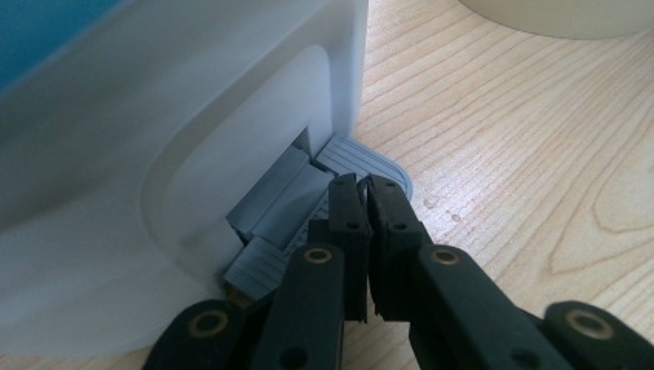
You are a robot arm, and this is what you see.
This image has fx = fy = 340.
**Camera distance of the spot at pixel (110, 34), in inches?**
Seen from the camera, the spot at pixel (110, 34) lies at a depth of 1.5 inches.

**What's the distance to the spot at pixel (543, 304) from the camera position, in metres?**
Along the camera's viewing axis, the spot at pixel (543, 304) is 0.107 metres out.

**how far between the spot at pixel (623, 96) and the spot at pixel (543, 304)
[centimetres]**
The vector from the spot at pixel (623, 96) to the spot at pixel (543, 304) has a length of 11.2 centimetres.

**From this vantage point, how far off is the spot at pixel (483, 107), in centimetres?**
The distance between the lens and the spot at pixel (483, 107) is 15.3 centimetres.

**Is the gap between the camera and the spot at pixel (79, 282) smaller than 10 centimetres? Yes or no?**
yes

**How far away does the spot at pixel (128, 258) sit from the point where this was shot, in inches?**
The spot at pixel (128, 258) is at a depth of 2.5 inches.

